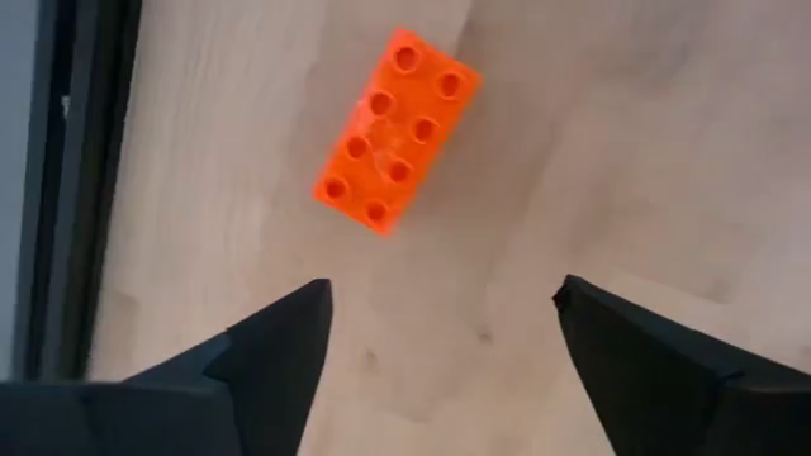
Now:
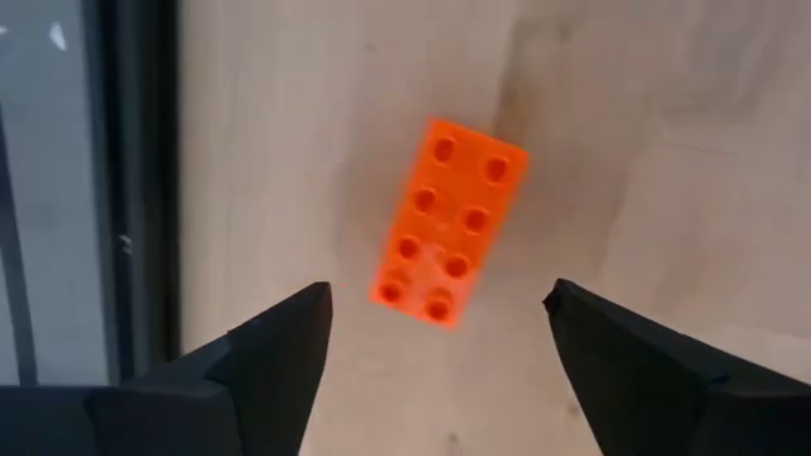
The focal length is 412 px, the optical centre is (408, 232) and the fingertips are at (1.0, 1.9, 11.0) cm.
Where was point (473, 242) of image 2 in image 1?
[419, 150]
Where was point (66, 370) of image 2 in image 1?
out of view
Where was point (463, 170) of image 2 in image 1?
[420, 80]
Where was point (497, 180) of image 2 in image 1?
[450, 96]
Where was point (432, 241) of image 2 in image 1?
[381, 143]
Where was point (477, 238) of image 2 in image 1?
[423, 147]
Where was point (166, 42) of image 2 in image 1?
out of view
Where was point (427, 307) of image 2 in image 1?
[366, 208]
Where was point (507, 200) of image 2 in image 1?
[456, 117]
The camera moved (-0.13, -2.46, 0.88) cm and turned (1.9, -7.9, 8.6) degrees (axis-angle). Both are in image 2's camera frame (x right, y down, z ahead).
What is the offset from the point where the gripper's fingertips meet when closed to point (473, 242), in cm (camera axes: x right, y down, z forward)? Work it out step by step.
Same point in image 1: (419, 150)
Lens distortion: small
Without the rotation = (419, 150) rotated by (-1.9, 7.9, -8.6) degrees = (464, 158)
Parallax in y = 158 - 242 = -84 px
Pixels from centre = 158 - 232 = -74 px
Depth = (focal length * move down - pixels from centre * move ahead) / parallax = (412 * (-2.46) - (-74) * 0.88) / (-84) = (-1013.52 - (-65.12)) / (-84) = -948.4 / (-84) = 11.3 cm
Right of the camera = (x - centre x) * depth / focal length = (473 - 408) * 11.3 / 412 = 1.8 cm
Down from the camera = (y - centre y) * depth / focal length = (242 - 232) * 11.3 / 412 = 0.3 cm
From the fingertips = (right, down, depth) - fingertips = (1.8, 0.3, 11.3) - (1.0, 1.9, 11.0) = (0.8, -1.6, 0.3) cm
Would the fingertips close on that exact spot? maybe
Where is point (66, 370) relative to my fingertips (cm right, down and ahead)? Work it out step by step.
Same point in image 1: out of view, so can't triangulate
Estimated depth ~ 15.2 cm
Right of the camera ~ -12.8 cm
Down from the camera ~ 5.2 cm
From the fingertips = (right, down, depth) - fingertips = (-12.8, 5.2, 15.2) - (1.0, 1.9, 11.0) = (-13.8, 3.3, 4.2) cm
Would the fingertips close on that exact spot? no
